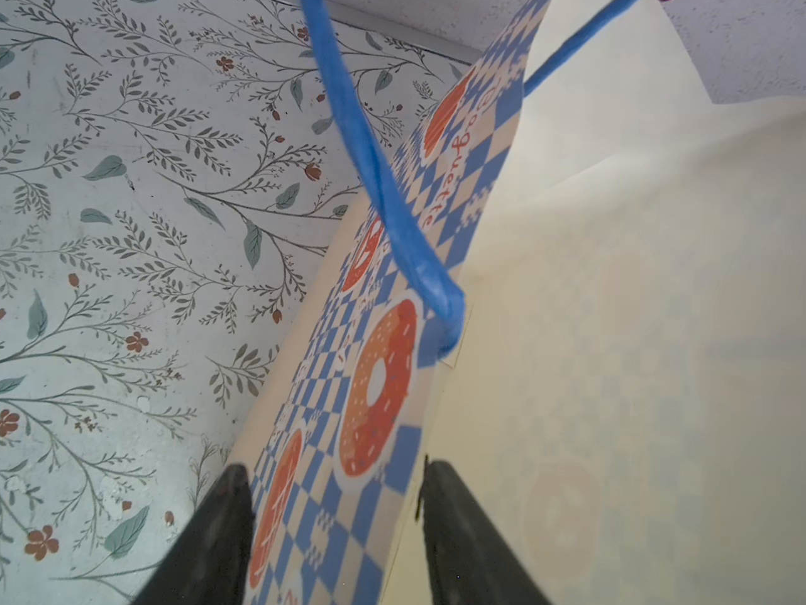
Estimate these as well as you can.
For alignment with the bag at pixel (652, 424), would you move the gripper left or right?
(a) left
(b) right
b
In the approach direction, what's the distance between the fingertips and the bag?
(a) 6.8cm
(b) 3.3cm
a
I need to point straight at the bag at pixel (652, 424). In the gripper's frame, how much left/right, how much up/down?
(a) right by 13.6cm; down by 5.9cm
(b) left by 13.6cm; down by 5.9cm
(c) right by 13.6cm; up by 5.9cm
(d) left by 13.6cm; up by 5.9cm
a
